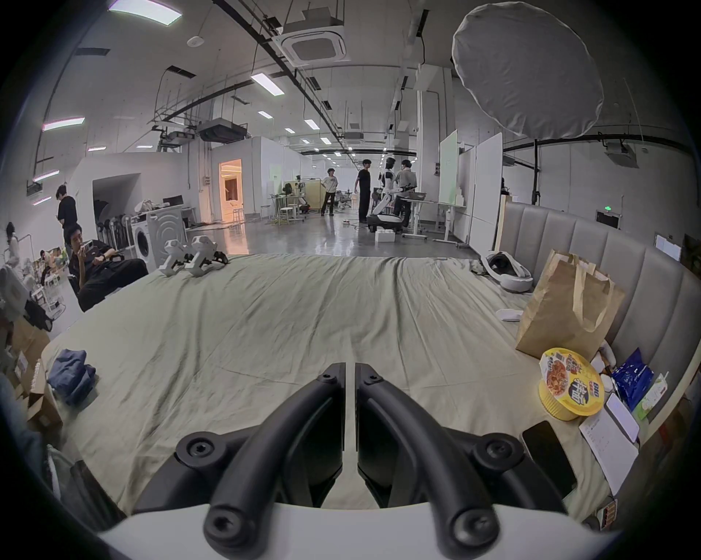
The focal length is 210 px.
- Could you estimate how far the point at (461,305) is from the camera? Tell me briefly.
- 0.590 m.
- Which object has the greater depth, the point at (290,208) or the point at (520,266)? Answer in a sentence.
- The point at (290,208) is deeper.
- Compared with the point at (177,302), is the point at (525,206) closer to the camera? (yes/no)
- No
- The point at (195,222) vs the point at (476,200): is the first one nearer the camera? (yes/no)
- No
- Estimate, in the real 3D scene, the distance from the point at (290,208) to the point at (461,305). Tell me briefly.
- 5.562 m
